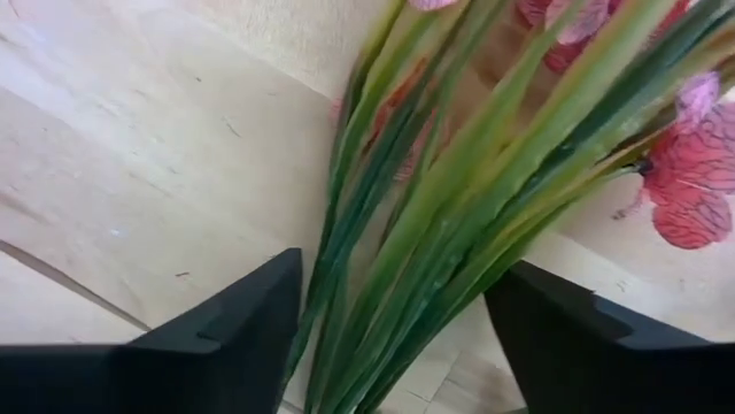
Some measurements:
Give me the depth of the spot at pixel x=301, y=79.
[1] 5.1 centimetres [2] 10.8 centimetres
2
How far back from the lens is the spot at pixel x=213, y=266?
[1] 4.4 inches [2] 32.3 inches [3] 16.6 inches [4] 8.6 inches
1
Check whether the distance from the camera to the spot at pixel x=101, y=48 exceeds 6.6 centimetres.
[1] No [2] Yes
2
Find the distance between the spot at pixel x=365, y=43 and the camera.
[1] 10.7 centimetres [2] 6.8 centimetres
1
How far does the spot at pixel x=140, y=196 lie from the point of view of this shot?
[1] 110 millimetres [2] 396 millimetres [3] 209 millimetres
1
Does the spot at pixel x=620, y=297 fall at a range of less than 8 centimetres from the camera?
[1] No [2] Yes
1
